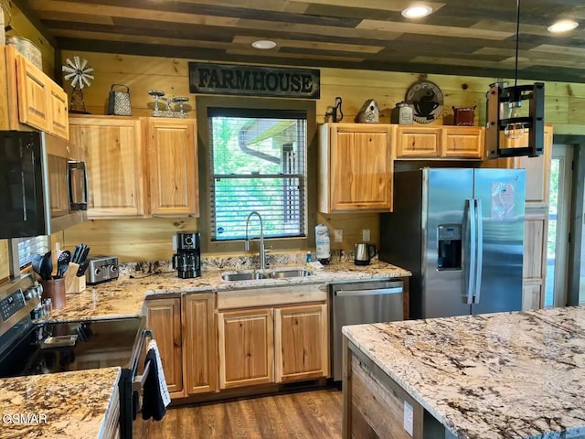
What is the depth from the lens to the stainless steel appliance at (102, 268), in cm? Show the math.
Edges: (85, 271), (119, 271)
Real size across the line of sight ≈ 24.3 cm
Size in the image = 119 − 85 = 34 px
Focal length ≈ 420 px
Distance = focal length × real size / size in the image = 420 × 24.3 / 34 = 300.2 cm
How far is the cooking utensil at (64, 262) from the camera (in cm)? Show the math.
Edges: (68, 250), (56, 278)
Real size across the line of sight ≈ 17.7 cm
Size in the image = √((68 − 56)² + (278 − 250)²) = 30 px
Distance = focal length × real size / size in the image = 420 × 17.7 / 30 = 247.8 cm
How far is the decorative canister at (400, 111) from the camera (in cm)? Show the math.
Edges: (402, 101), (402, 124)
Real size across the line of sight ≈ 20.0 cm
Size in the image = 124 − 101 = 23 px
Distance = focal length × real size / size in the image = 420 × 20.0 / 23 = 365.2 cm
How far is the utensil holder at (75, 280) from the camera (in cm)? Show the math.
Edges: (75, 263), (75, 293)
Real size across the line of sight ≈ 19.4 cm
Size in the image = 293 − 263 = 30 px
Distance = focal length × real size / size in the image = 420 × 19.4 / 30 = 271.6 cm
